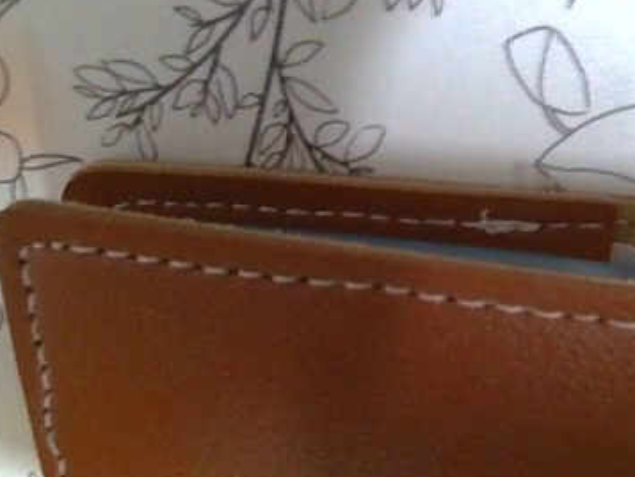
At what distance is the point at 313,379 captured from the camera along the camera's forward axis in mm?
63

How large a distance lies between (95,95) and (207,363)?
0.031 m

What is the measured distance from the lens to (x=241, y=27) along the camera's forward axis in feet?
0.223

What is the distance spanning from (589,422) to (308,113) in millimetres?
39

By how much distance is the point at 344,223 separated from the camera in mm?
70

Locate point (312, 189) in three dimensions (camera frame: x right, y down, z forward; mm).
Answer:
(0, -5, 69)

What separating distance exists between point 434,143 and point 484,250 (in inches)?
0.47

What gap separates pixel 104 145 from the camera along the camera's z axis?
76mm

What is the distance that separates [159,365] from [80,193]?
22 millimetres

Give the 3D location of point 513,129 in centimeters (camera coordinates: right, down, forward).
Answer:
(1.9, -1.1, 6.8)

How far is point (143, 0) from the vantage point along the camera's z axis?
0.225 ft

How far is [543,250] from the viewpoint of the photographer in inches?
2.63

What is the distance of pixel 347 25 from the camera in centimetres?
6.6

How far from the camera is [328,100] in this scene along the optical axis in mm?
70

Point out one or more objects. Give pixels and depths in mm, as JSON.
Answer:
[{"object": "card holder", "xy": [393, 440], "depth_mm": 63}]
